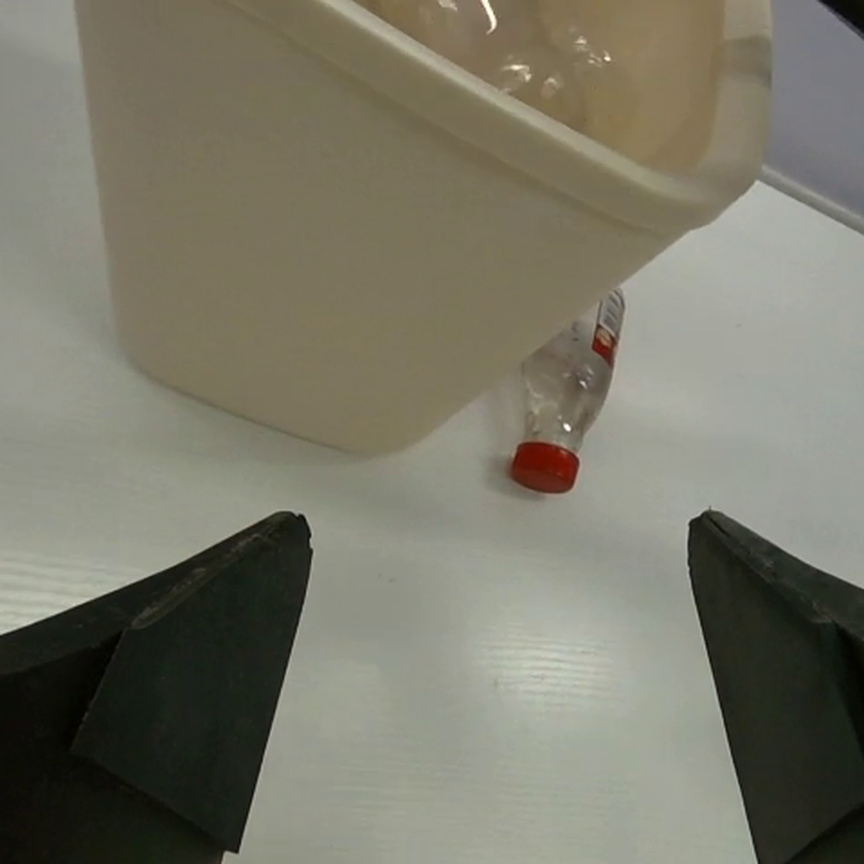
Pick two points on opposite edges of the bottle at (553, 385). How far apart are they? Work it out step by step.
Physical span: about 5.2 cm
Edges: (525, 380), (606, 396)
Span in the image = sqrt((606 - 525)^2 + (396 - 380)^2) = 83 px
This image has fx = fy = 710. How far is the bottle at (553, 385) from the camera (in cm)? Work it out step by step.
Distance from the camera = focal length * physical span / span in the image = 710 * 5.2 / 83 = 44.5 cm
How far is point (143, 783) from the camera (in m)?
0.084
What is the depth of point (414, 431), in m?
0.365
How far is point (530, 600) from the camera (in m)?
0.419
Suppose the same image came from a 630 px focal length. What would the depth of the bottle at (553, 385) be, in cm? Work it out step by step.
Distance from the camera = focal length * physical span / span in the image = 630 * 5.2 / 83 = 39.5 cm
